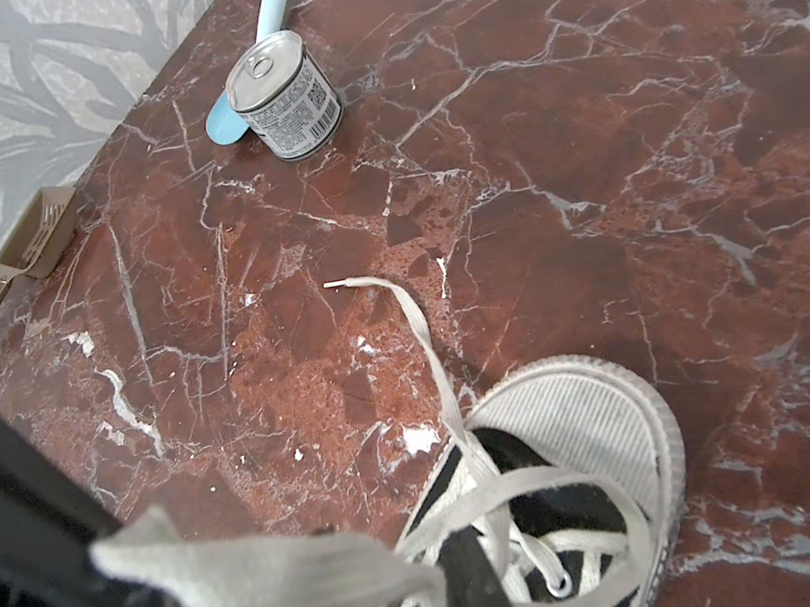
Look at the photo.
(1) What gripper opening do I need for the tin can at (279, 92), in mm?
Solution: roughly 94 millimeters
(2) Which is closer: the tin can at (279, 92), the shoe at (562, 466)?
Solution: the shoe
